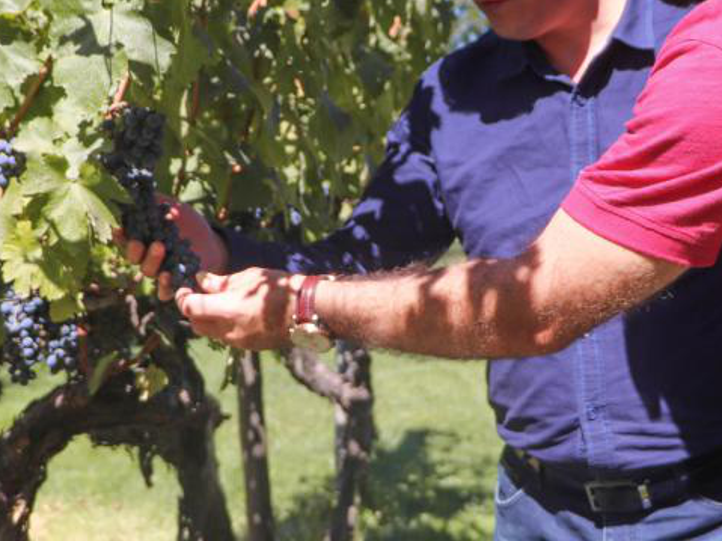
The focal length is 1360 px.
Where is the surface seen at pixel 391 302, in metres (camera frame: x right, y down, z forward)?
(0.04, 0.04, 1.74)

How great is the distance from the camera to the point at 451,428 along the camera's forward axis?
999cm

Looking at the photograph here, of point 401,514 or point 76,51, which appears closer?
point 76,51

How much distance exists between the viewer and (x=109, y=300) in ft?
8.20

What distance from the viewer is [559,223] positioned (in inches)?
61.9

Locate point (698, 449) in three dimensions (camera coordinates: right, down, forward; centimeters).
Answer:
(51, 27, 208)

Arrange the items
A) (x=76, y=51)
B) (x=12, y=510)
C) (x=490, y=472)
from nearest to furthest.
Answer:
(x=76, y=51) → (x=12, y=510) → (x=490, y=472)

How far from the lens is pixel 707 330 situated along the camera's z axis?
2108 millimetres

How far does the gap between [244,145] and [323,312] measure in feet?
4.07

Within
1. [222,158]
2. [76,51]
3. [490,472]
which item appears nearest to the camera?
[76,51]

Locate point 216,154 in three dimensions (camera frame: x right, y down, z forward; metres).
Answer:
(-0.28, -0.22, 2.59)

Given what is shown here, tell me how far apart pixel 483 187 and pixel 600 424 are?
1.45 feet

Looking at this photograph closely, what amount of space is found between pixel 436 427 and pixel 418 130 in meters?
7.76

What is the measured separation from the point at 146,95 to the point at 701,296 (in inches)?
36.4

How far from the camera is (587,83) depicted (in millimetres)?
2228

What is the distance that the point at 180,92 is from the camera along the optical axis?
2.28 metres

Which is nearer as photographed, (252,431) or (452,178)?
(452,178)

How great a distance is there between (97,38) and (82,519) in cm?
567

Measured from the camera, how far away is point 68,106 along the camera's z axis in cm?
207

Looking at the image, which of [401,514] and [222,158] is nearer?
[222,158]

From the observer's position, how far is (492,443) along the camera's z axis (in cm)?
946

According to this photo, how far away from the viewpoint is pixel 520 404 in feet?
7.25

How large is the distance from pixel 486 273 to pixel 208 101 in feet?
4.01
